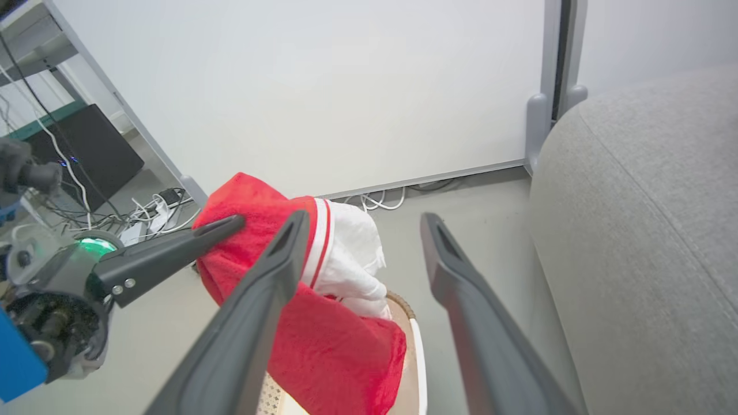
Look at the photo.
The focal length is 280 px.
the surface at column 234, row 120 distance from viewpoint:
69.4 cm
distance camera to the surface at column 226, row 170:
79.9 cm
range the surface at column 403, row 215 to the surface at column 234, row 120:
50.0 cm
